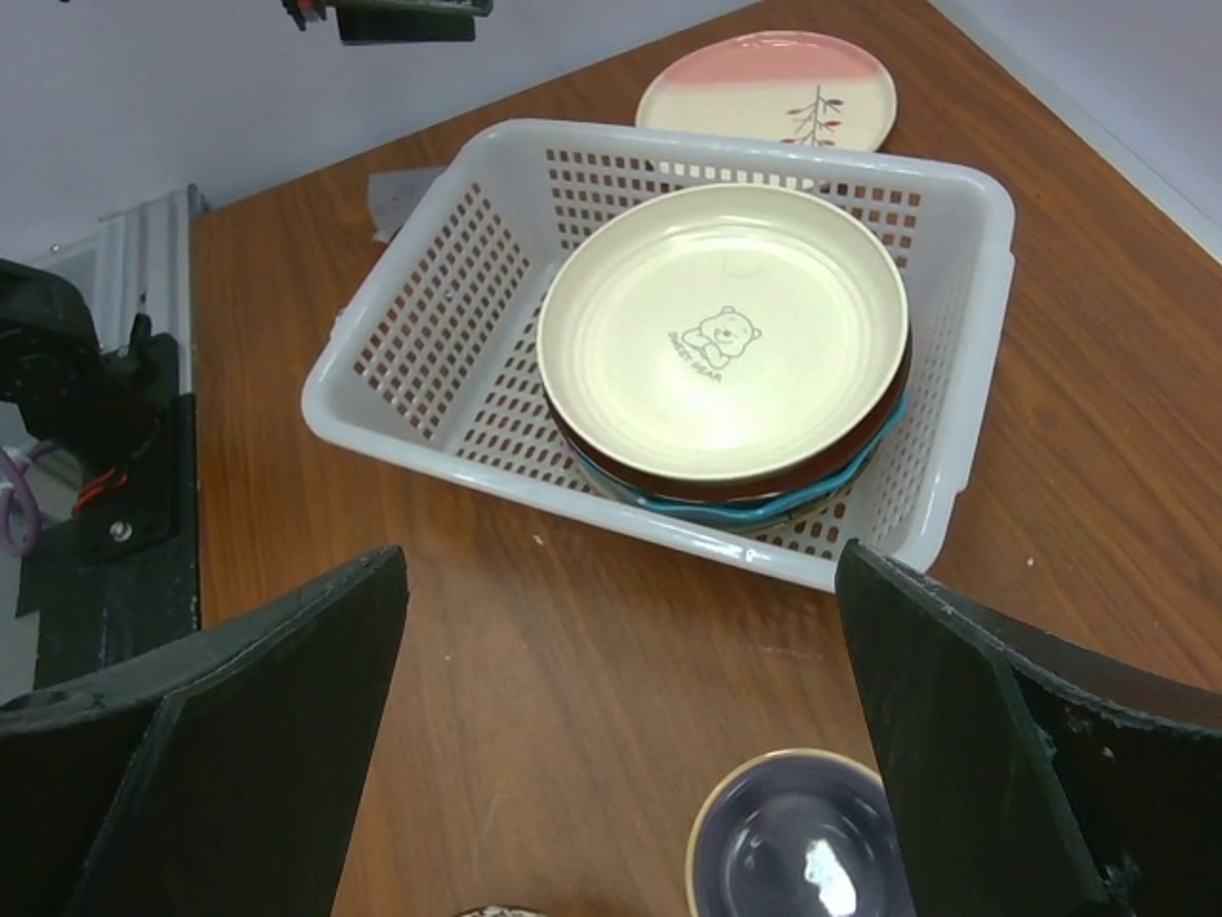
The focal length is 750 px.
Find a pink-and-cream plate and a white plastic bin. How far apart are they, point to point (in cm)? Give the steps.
Pink-and-cream plate: at (791, 86), depth ≈ 62.6 cm
White plastic bin: at (422, 383), depth ≈ 49.0 cm
Gap in the image plane ≈ 37.9 cm
Depth gap = 62.6 - 49.0 = 13.6 cm
Straight-line distance = √(gap in the image plane² + depth gap²) = √(37.9² + 13.6²) = 40.3 cm
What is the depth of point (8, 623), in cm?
50.4
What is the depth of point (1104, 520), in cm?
41.3
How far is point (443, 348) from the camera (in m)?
0.502
